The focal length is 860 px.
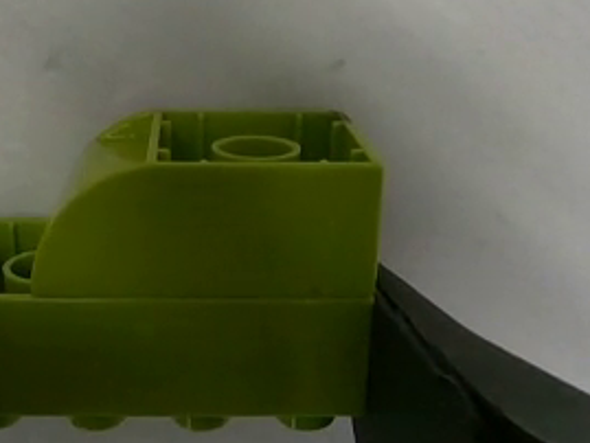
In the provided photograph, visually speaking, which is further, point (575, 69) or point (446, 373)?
point (575, 69)

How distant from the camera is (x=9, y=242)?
145 mm

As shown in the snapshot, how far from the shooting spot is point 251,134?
141mm

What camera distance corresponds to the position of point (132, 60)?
0.144 metres

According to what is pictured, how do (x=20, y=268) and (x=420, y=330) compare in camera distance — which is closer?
(x=420, y=330)

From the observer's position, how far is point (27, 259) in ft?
0.434

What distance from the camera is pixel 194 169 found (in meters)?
0.112

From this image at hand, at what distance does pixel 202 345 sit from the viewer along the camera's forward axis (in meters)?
0.122

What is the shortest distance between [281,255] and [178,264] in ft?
0.046

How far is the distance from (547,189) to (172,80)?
0.228 ft

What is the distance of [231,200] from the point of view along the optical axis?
114mm

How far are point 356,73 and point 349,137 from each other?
0.023 meters

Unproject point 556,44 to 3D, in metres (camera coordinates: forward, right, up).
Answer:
(0.150, 0.044, 0.030)

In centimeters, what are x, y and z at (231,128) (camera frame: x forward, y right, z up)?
(14.1, -1.1, 1.5)

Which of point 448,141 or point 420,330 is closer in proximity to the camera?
point 420,330

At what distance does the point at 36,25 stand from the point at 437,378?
0.089 meters

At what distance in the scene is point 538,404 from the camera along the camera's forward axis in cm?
8.8

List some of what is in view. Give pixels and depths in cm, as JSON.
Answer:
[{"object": "yellow-green plastic brick", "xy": [211, 237], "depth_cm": 11.6}]
